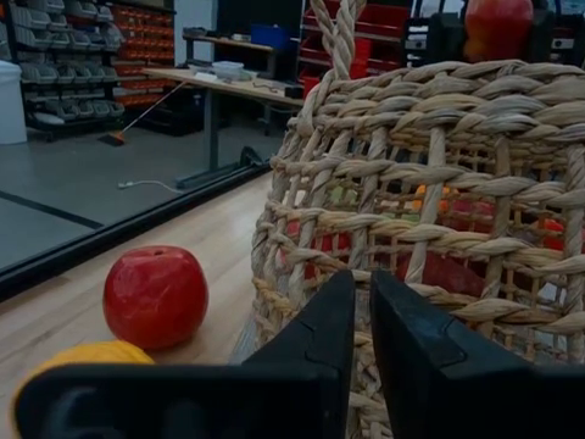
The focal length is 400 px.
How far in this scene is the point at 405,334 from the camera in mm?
73

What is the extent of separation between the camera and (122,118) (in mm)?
3727

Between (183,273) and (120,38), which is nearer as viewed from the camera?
(183,273)

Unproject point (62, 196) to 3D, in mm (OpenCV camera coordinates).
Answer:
(-1291, -127, 2361)

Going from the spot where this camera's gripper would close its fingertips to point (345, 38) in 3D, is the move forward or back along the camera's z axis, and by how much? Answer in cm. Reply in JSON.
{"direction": "forward", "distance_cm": 8.3}

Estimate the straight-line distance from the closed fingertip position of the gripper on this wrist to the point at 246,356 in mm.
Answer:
232

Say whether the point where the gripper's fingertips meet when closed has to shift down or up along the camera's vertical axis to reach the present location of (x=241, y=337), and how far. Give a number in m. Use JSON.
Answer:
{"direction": "down", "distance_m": 0.078}

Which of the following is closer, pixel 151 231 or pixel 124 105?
pixel 151 231

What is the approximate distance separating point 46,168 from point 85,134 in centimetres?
86.3

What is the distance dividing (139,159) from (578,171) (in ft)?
10.914

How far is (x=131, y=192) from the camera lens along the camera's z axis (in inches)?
101.11

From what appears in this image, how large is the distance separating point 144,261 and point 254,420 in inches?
11.60

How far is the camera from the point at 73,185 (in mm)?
2527

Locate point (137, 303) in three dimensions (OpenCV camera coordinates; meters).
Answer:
(-0.110, 0.060, 0.294)

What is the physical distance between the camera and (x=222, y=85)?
2290mm

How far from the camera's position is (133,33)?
3.658 metres

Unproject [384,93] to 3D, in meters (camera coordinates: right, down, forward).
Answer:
(0.037, -0.051, 0.156)

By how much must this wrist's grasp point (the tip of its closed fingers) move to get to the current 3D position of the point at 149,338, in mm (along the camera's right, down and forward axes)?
(-124, 67, 189)

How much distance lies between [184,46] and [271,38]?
1018mm

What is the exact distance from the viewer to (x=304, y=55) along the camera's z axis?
3.880 metres

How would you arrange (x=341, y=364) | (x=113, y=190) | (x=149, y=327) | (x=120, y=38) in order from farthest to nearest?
(x=120, y=38), (x=113, y=190), (x=149, y=327), (x=341, y=364)

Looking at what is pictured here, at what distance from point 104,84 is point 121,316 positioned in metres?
3.704

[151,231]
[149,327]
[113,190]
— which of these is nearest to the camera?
[149,327]

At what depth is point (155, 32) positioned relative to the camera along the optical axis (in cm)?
383.0

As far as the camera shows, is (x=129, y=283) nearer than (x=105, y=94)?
Yes

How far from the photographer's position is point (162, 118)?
387.4 centimetres

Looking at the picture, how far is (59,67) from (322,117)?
370.0 cm
